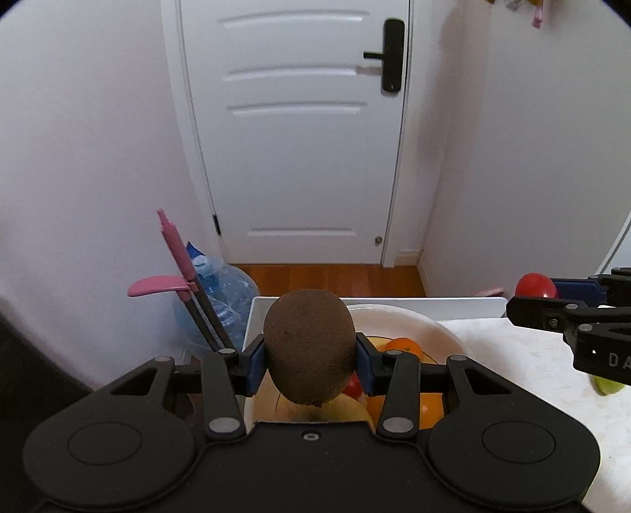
Which way would a fan aimed from the tomato at 533,283 at the brown kiwi push the air, right or left as seen by the camera?
left
If the image is rotated 180 degrees, which side of the brown kiwi does the tomato at 533,283 end up on: left or right?
left
